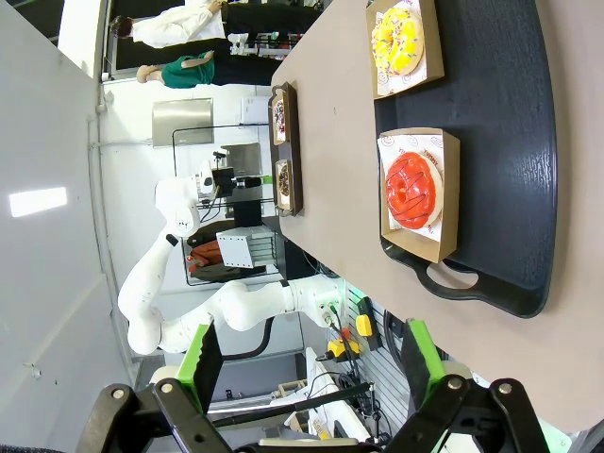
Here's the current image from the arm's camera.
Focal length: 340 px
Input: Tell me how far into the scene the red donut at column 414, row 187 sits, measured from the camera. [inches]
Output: ~14.9 in
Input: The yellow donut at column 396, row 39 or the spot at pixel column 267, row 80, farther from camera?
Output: The spot at pixel column 267, row 80
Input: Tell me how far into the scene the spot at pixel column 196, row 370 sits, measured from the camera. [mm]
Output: ~104 mm
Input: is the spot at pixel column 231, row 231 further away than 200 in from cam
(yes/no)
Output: No
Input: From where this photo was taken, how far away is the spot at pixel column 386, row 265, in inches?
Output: ~21.6 in
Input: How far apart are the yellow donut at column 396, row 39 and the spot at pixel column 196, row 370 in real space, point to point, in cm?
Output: ~41.3 cm
